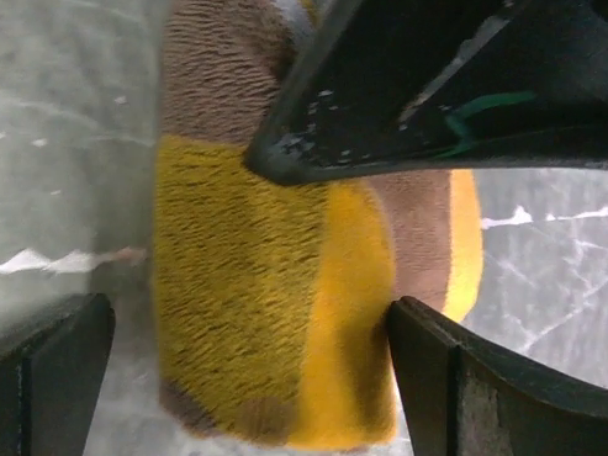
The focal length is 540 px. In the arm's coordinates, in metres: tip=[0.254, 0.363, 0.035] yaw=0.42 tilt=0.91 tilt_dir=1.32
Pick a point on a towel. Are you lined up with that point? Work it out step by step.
Towel: at (289, 261)
Where the gripper would land, going straight down: (246, 308)
Gap right in the picture: about -0.003 m
Gap up in the picture: about 0.018 m
Picture right, in the arm's axes = (cos(yaw), sin(yaw)) = (cos(0.42), sin(0.42)) = (0.913, 0.408)
Picture up, in the arm's axes = (-sin(yaw), cos(yaw)) = (-0.408, 0.913)
Move = gap right * picture right + gap up * picture up = -0.003 * (0.913, 0.408) + 0.018 * (-0.408, 0.913) = (-0.010, 0.015) m
New position = tip + move = (0.254, 0.363) + (-0.010, 0.015) = (0.244, 0.378) m
Distance to move = sqrt((-0.010)^2 + 0.015^2) = 0.018 m
Lined up (within 0.02 m)? 0.018 < 0.02, so yes
